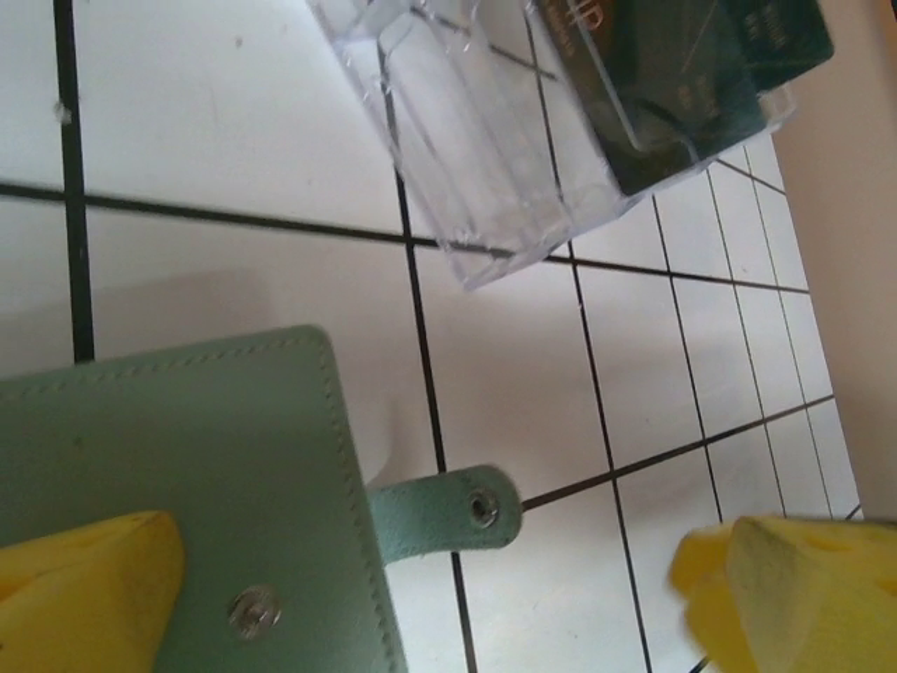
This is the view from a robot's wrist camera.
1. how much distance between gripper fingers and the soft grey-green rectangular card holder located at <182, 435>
~5.3 cm.
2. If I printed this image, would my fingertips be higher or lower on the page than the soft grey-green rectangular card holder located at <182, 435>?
Lower.
